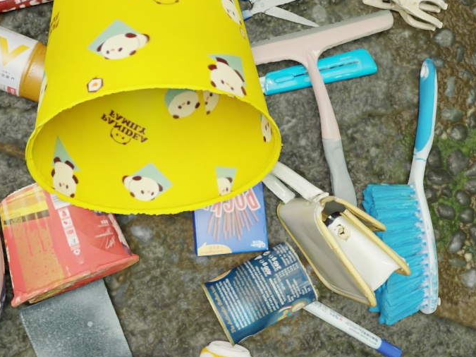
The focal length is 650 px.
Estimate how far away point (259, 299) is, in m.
0.691
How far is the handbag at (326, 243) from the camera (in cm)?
70.4
